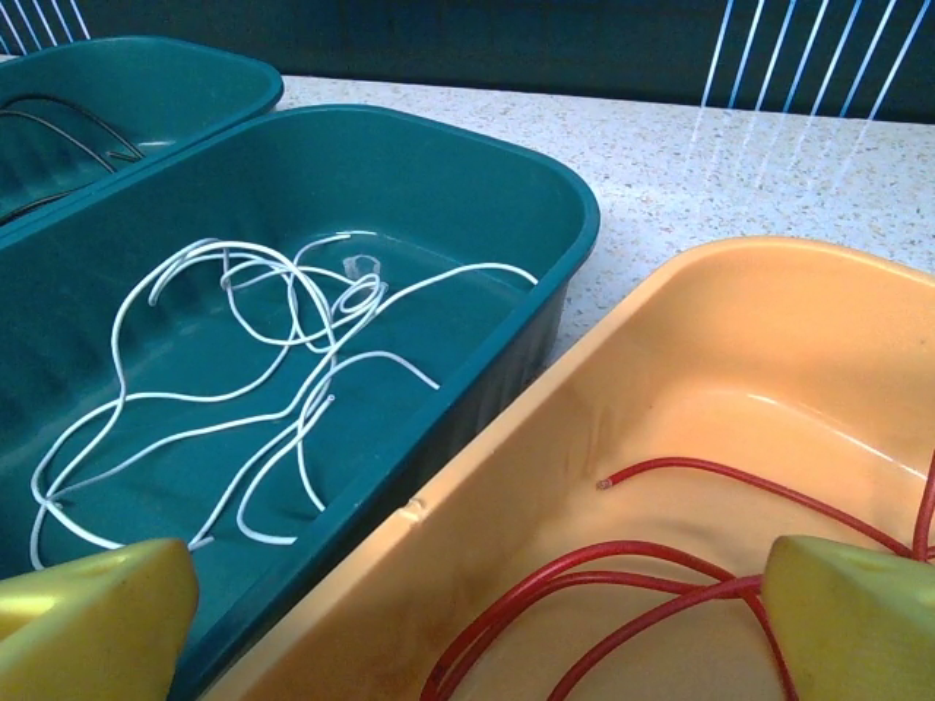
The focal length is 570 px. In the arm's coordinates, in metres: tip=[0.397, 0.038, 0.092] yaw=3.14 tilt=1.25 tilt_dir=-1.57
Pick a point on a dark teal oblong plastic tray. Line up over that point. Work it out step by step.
Dark teal oblong plastic tray: at (449, 196)
Where the gripper would land: (478, 700)
Offset right in the picture ≈ -0.010 m
Offset up in the picture ≈ 0.186 m
Picture right, in the arm's axes = (cos(yaw), sin(yaw)) = (cos(3.14), sin(3.14)) = (-1.000, 0.002)
Picture up, in the arm's axes = (-sin(yaw), cos(yaw)) = (-0.002, -1.000)
Move = offset right × picture right + offset up × picture up = -0.010 × (-1.000, 0.002) + 0.186 × (-0.002, -1.000) = (0.010, -0.186) m
Target = tip + move = (0.397, 0.038) + (0.010, -0.186) = (0.407, -0.148) m
Length of the move = √(0.010² + (-0.186)²) = 0.186 m
Already lined up (within 0.02 m)? 0.186 ≥ 0.02, so no
